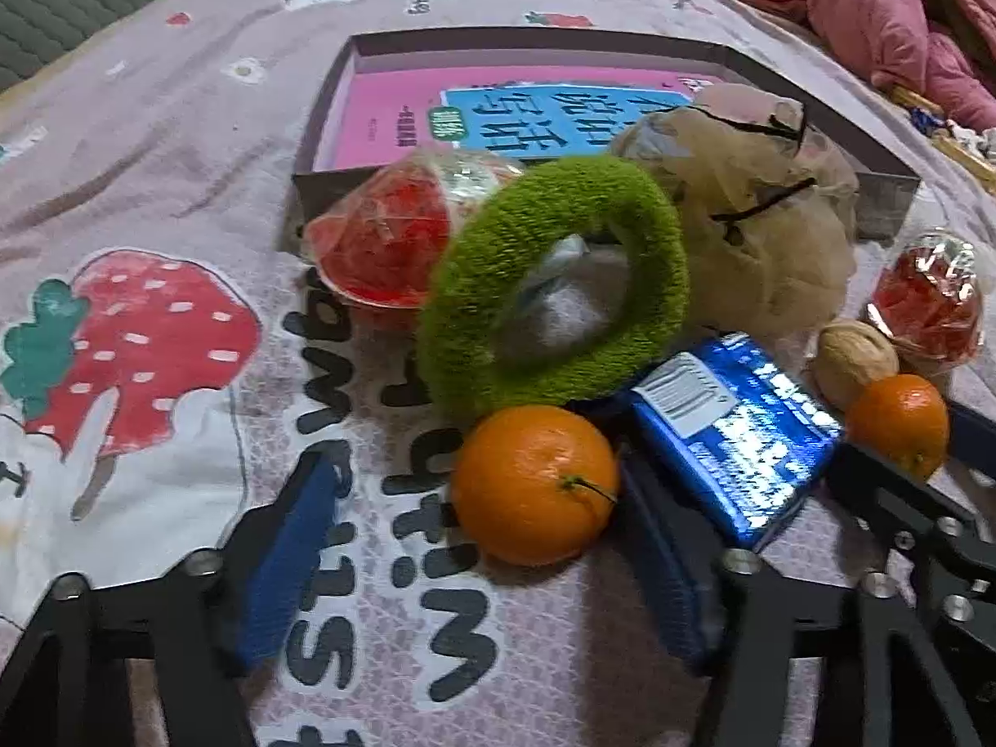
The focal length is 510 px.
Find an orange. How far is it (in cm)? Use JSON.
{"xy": [533, 489], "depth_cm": 9.7}
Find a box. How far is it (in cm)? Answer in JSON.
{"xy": [378, 106], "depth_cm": 26.9}
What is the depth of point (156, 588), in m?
0.066
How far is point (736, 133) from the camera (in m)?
0.121
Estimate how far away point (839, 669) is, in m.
0.053
